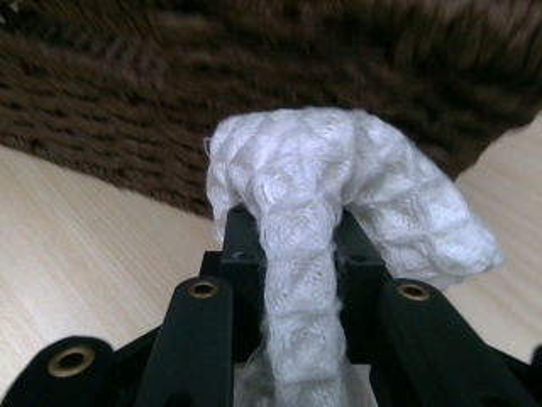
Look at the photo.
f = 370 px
sensor-to-white cloth @ (298, 255) distance (inches)	3.0
the point at (151, 324) behind the point at (442, 39) (depth) (inches)	3.1
the point at (158, 243) depth value (inches)	6.6
the point at (339, 312) observed depth (inches)	3.0
the point at (63, 314) vs the point at (492, 77) depth delta (inches)	3.0
the point at (261, 221) camera range (inches)	3.3
